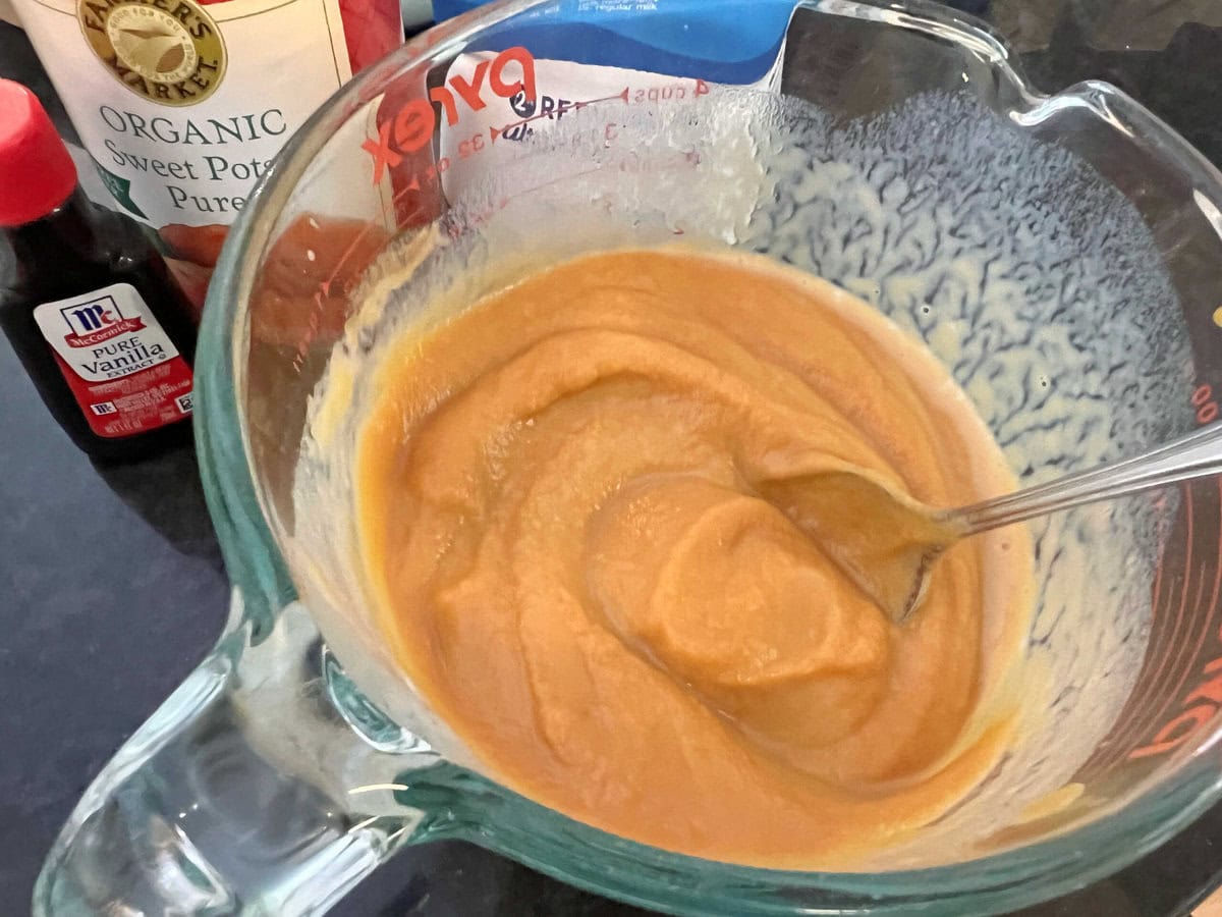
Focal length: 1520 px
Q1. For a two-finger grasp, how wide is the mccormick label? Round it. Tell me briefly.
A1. Something like 3 cm.

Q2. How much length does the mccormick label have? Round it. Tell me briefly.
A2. Somewhere around 4 cm.

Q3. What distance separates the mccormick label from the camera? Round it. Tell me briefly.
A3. 41 cm or so.

